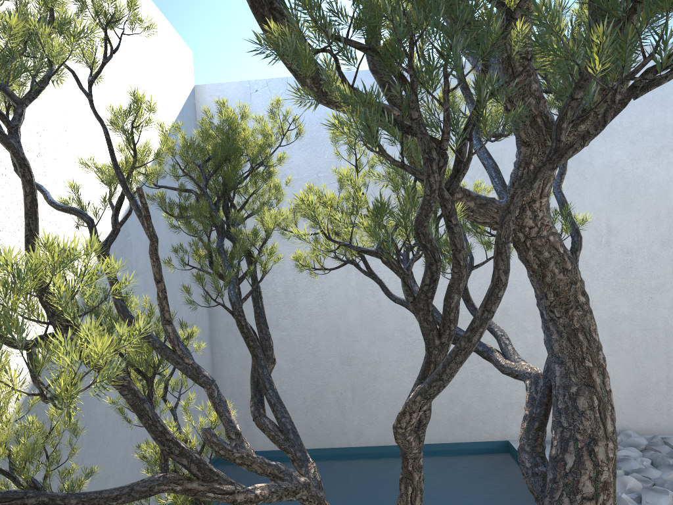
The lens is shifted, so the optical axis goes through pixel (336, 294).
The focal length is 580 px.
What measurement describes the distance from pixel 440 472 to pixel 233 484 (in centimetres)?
287

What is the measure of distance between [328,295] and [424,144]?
3527mm

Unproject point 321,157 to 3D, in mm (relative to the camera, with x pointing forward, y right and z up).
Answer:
(4276, -114, 1009)

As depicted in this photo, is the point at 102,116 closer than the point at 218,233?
No

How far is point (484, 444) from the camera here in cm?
422

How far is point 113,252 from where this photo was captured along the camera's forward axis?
111 inches

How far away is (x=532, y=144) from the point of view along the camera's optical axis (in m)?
1.23

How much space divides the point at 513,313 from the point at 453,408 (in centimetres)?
82

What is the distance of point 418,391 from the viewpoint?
0.98m

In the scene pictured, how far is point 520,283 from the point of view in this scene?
13.7ft

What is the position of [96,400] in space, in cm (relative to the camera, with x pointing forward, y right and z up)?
(257, -106, -47)

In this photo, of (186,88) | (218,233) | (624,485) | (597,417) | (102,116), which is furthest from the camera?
(186,88)

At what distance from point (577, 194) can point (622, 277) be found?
67cm

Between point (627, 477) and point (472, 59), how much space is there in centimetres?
266

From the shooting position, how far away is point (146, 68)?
340 cm

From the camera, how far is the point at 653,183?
411 cm

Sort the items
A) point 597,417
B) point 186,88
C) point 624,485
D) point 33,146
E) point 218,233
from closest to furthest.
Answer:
point 597,417 < point 218,233 < point 33,146 < point 624,485 < point 186,88

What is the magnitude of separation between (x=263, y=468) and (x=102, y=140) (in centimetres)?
210

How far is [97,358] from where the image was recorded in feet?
2.03

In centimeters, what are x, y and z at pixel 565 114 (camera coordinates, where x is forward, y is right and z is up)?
(70, 28, 22)

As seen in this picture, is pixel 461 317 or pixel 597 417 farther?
pixel 461 317

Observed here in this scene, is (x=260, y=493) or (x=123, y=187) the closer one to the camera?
(x=260, y=493)

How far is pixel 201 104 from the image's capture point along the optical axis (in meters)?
4.34
